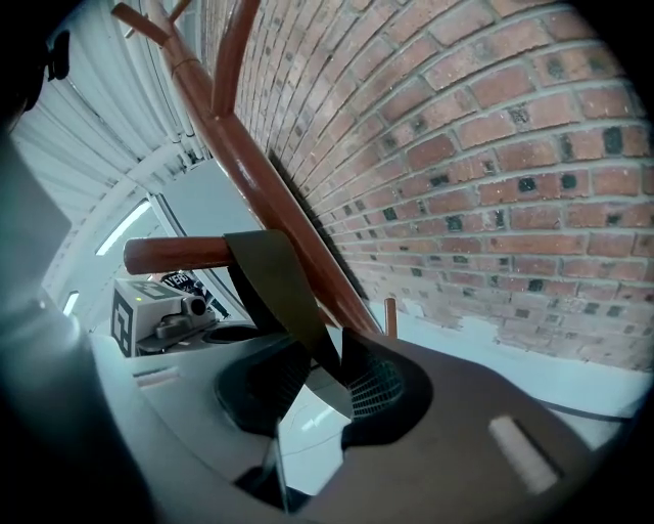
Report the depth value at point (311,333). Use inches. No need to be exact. ~4 inches.
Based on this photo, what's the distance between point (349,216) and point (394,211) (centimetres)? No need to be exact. ~21 centimetres.
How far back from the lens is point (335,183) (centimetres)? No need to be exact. ~53 centimetres.
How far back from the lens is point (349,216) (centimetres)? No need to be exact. ~60 centimetres.
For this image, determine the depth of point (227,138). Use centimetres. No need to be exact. ~8 centimetres.
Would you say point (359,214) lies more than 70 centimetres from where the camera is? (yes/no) No.
